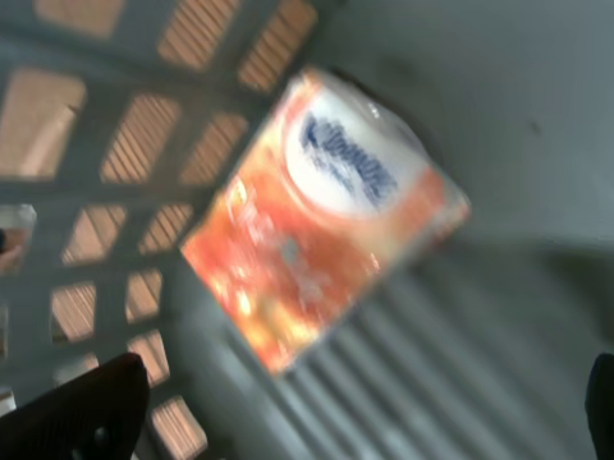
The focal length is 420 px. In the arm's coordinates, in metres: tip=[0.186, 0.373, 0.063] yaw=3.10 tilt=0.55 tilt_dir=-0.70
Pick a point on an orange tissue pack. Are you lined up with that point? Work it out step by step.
Orange tissue pack: at (322, 217)
Where the gripper would land: (415, 322)
Error right in the image: about -0.017 m
Error up in the image: about 0.034 m
Image right, in the arm's axes = (cos(yaw), sin(yaw)) = (cos(3.10), sin(3.10)) = (-0.999, 0.042)
Image up, in the arm's axes = (-sin(yaw), cos(yaw)) = (-0.042, -0.999)
Move = error right * image right + error up * image up = -0.017 * (-0.999, 0.042) + 0.034 * (-0.042, -0.999) = (0.016, -0.035) m
New position = tip + move = (0.186, 0.373) + (0.016, -0.035) = (0.202, 0.338) m
Length of the move = sqrt(0.016^2 + (-0.035)^2) = 0.038 m
Lined up (within 0.02 m)? 0.038 >= 0.02, so no
